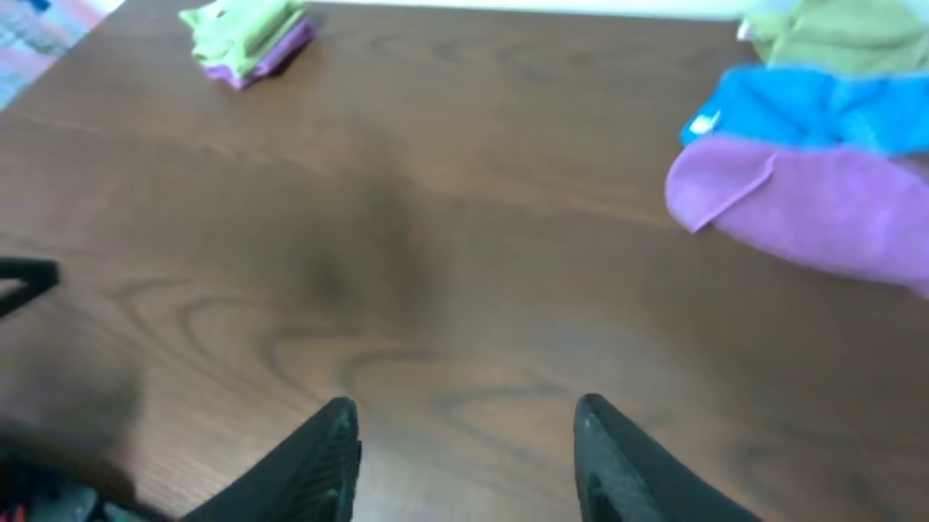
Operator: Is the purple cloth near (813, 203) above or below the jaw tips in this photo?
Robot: above
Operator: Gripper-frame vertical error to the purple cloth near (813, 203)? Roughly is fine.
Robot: 5 cm down
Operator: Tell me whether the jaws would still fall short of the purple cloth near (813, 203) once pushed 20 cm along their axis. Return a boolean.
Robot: true
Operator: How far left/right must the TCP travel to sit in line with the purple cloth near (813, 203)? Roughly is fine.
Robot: 30 cm right
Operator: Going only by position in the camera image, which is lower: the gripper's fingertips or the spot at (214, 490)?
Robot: the spot at (214, 490)
